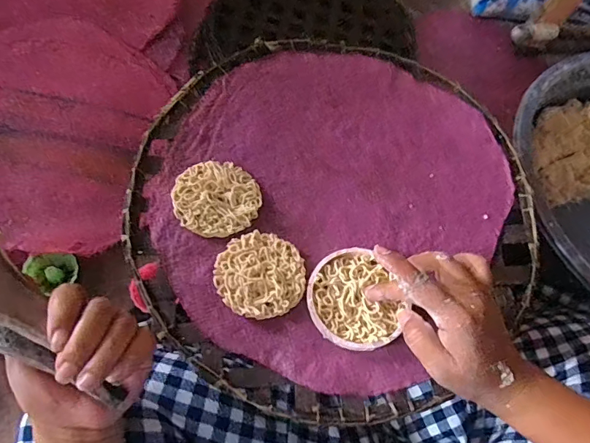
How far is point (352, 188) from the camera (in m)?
0.386
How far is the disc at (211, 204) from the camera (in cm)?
40.0
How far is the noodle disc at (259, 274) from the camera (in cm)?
37.7
